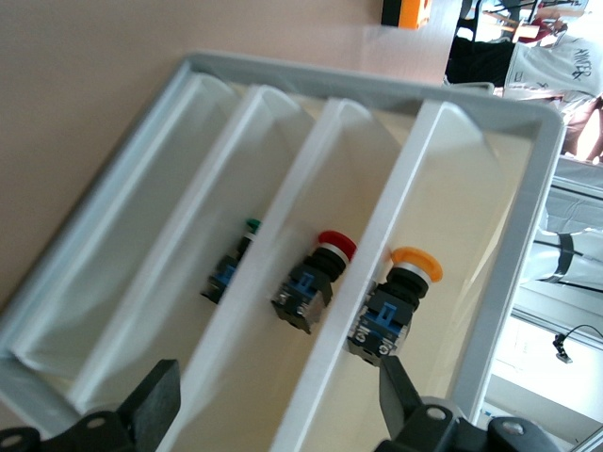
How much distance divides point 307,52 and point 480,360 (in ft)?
1.421

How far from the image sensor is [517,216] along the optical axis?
19.3 cm

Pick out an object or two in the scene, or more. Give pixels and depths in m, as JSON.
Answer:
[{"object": "orange-capped button", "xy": [399, 292], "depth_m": 0.211}, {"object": "uppermost drawer", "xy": [470, 216], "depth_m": 0.259}, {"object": "red-capped button", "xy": [316, 279], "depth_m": 0.231}]

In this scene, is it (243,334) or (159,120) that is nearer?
(243,334)

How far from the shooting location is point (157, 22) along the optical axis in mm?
284

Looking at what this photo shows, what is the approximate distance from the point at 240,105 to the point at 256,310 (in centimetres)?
15.1

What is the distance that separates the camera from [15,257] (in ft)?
0.824

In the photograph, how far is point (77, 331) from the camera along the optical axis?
273mm

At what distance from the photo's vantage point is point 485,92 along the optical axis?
22.3 centimetres

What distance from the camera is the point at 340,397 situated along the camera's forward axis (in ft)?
0.745

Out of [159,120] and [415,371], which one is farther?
[159,120]

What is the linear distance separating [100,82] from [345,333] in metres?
0.243

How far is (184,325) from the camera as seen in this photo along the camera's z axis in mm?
272

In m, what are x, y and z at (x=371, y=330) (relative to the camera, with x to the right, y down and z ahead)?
(0.037, 0.055, 0.200)

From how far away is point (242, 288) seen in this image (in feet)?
0.706

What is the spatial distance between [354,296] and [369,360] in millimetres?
47

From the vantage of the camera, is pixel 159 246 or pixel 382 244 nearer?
pixel 382 244

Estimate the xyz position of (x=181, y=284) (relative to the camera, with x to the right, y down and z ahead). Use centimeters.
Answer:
(-8.9, 4.0, 26.3)
